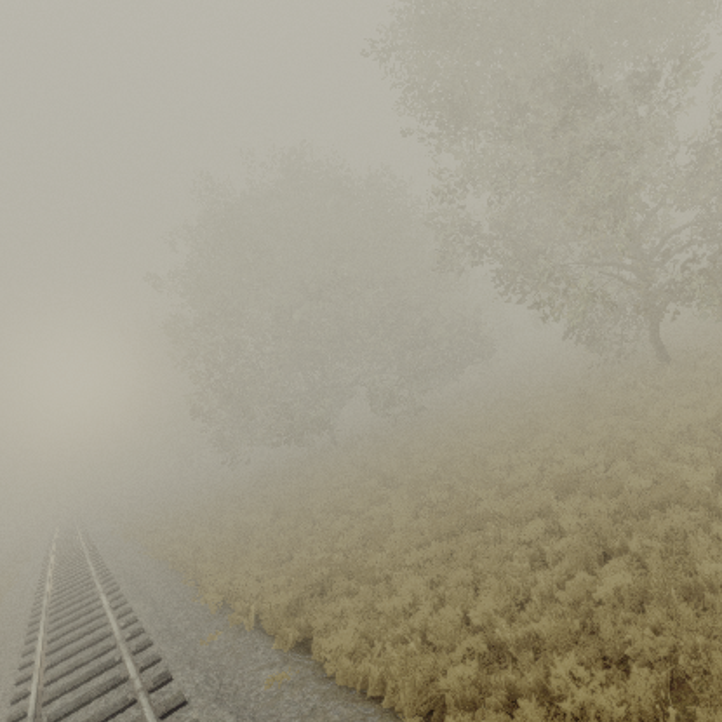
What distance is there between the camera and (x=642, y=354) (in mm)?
24066

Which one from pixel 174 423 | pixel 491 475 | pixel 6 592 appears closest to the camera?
pixel 491 475

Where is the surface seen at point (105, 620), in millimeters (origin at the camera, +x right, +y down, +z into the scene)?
(-6395, 6626, 14837)

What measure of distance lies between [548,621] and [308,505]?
50.3ft

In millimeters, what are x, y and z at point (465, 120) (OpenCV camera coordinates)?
(3451, -7718, 17911)

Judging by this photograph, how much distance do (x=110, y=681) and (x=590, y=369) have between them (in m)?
22.2

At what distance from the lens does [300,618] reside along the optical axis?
11058 mm

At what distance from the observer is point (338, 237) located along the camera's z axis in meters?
33.0

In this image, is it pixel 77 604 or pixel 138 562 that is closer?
pixel 77 604

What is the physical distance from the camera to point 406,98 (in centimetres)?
2177

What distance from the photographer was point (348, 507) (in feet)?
57.9

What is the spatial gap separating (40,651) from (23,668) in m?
0.56

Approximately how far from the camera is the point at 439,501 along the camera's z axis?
587 inches

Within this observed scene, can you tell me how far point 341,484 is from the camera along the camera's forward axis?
2141cm

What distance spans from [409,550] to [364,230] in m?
24.8

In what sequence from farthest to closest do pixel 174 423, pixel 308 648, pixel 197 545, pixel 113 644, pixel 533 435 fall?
pixel 174 423
pixel 197 545
pixel 533 435
pixel 113 644
pixel 308 648

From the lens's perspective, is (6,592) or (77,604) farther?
(6,592)

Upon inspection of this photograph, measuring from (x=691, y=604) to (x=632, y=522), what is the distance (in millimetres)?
2527

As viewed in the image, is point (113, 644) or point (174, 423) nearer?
point (113, 644)

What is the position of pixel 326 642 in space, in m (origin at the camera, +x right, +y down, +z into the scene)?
(-0.48, 4.24, 8.34)

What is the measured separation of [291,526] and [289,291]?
18.1 meters
